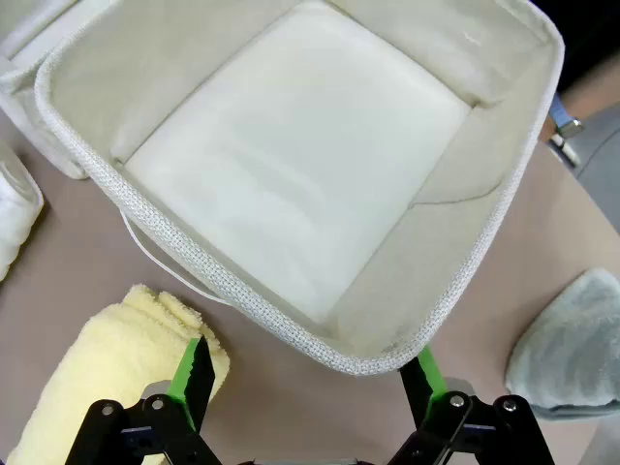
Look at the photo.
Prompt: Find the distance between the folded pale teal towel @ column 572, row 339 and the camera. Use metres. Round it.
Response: Somewhere near 0.20 m.

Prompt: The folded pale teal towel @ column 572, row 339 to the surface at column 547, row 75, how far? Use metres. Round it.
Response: Around 0.19 m.

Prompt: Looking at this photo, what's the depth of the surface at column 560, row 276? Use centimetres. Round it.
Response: It's about 30 cm away.

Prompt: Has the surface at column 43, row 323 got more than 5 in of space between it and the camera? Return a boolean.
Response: True

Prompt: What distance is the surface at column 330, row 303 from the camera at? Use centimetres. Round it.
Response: Around 25 cm.

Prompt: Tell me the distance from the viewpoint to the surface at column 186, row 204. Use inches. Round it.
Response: The surface at column 186, row 204 sits about 10 in away.

